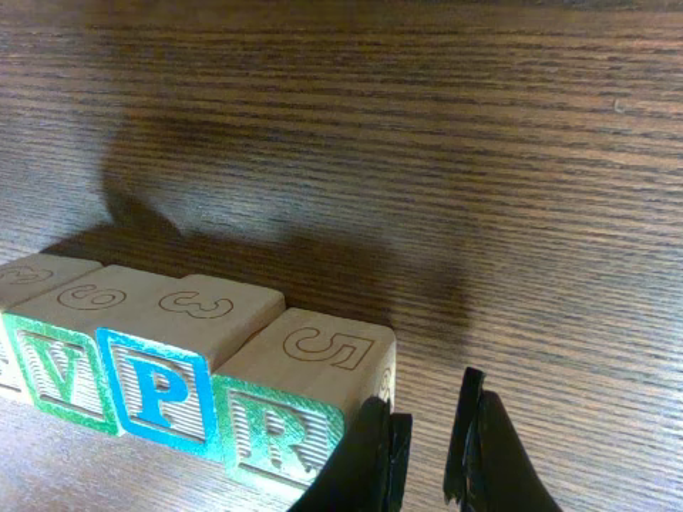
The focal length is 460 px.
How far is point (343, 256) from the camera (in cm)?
11.0
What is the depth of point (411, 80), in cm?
9.0
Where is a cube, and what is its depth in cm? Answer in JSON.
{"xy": [178, 336], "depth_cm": 9.9}
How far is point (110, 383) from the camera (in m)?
0.106
